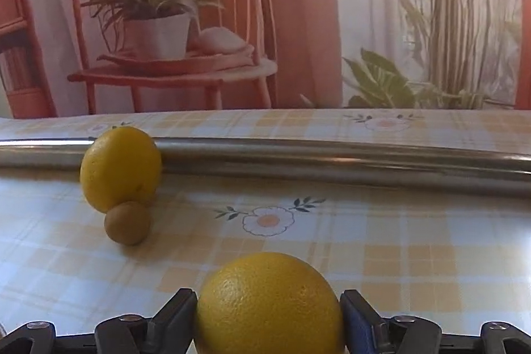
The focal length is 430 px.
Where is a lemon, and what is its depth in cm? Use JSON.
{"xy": [267, 329], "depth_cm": 11.2}
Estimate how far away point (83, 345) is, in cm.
8.6
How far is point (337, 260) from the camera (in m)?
0.220
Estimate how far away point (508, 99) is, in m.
0.563
